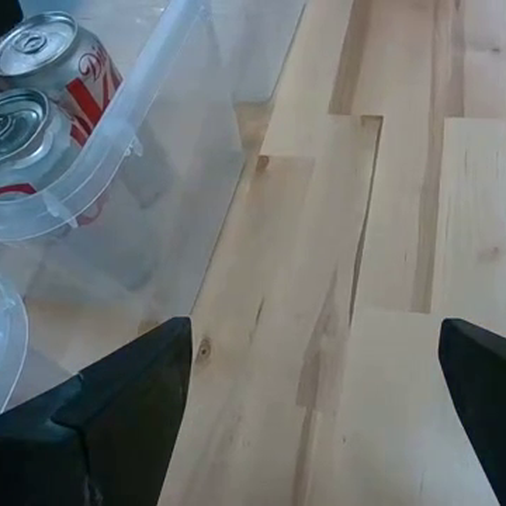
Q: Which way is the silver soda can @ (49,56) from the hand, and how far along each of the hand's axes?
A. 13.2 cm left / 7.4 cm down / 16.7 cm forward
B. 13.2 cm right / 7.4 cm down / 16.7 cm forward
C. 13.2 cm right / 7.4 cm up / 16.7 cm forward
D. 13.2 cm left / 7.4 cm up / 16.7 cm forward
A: D. 13.2 cm left / 7.4 cm up / 16.7 cm forward
